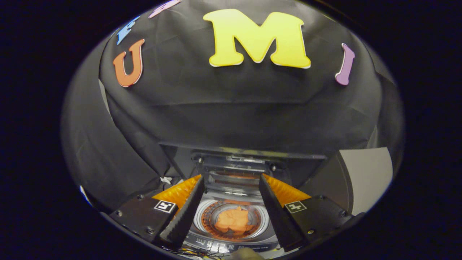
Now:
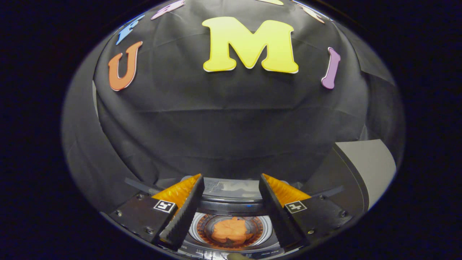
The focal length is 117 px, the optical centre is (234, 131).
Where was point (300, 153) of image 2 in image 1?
[309, 148]
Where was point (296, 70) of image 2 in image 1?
[308, 65]
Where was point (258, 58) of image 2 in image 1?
[267, 52]
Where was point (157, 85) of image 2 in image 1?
[165, 80]
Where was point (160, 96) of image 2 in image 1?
[169, 91]
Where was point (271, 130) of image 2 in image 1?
[280, 124]
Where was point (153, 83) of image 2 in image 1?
[161, 78]
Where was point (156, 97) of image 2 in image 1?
[166, 92]
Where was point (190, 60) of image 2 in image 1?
[195, 56]
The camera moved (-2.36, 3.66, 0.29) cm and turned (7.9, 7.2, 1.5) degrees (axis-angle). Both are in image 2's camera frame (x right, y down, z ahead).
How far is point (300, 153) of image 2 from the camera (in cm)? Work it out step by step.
Same point in image 1: (309, 148)
Lens distortion: too large to triangulate
Estimated depth ~ 63.1 cm
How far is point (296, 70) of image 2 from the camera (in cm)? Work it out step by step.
Same point in image 1: (308, 65)
Lens distortion: too large to triangulate
Estimated depth ~ 36.2 cm
